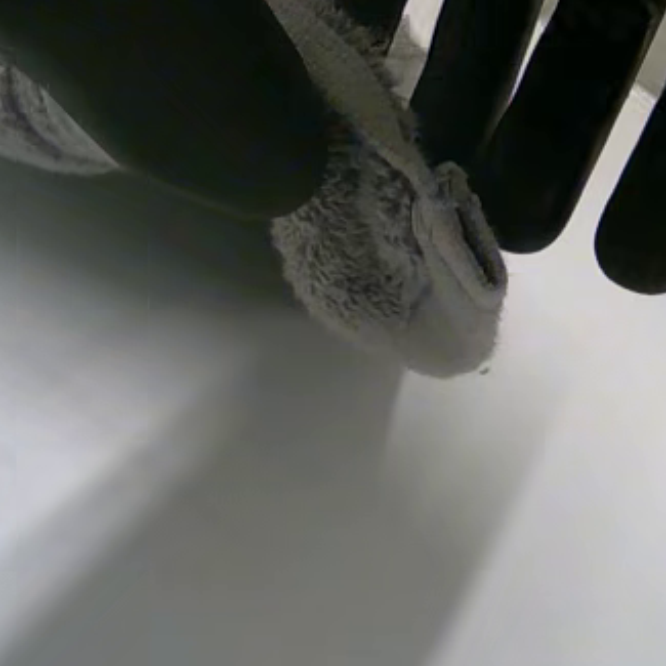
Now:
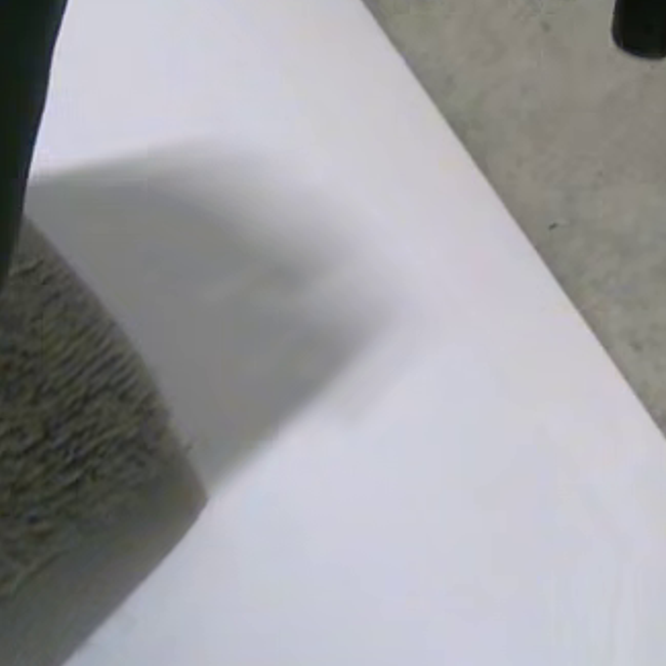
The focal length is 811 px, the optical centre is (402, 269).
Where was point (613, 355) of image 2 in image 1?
out of view
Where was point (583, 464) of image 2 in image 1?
out of view
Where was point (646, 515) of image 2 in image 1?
out of view
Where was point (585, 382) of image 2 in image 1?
out of view
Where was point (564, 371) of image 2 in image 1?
out of view
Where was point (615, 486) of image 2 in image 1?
out of view
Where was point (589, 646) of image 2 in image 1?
out of view
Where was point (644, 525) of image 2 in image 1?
out of view
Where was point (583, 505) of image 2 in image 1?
out of view
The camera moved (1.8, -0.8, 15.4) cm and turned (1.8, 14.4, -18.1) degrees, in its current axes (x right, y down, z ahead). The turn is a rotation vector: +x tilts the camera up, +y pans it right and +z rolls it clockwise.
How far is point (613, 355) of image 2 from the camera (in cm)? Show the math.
In image 1: out of view, so can't triangulate
Estimated depth ≈ 53.5 cm
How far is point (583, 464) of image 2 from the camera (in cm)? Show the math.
In image 1: out of view, so can't triangulate
Estimated depth ≈ 38.1 cm
